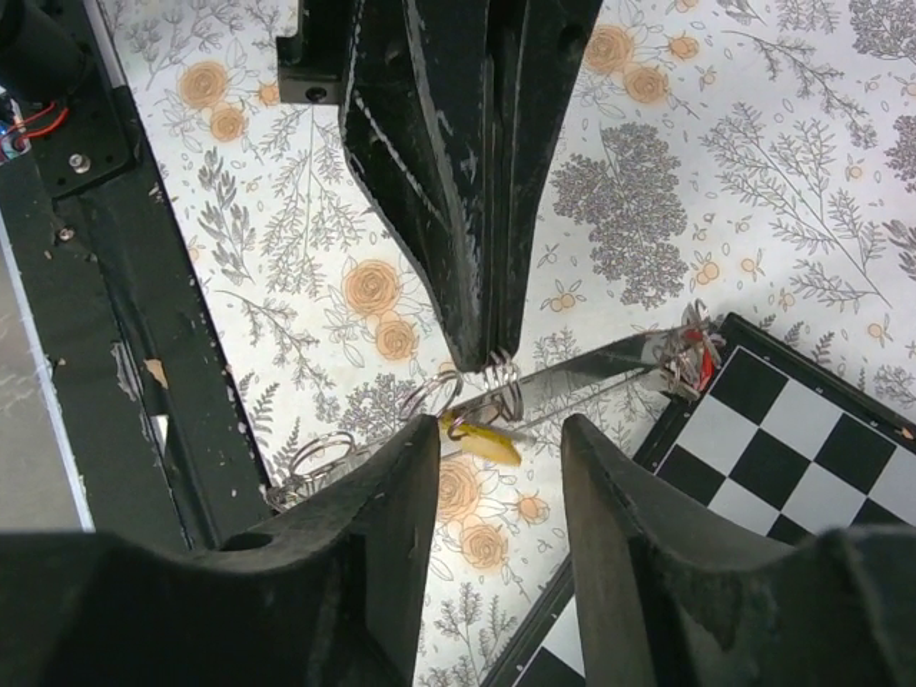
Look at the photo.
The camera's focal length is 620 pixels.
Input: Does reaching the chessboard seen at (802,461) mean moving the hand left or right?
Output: right
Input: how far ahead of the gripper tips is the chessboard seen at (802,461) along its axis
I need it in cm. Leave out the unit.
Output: 10.0
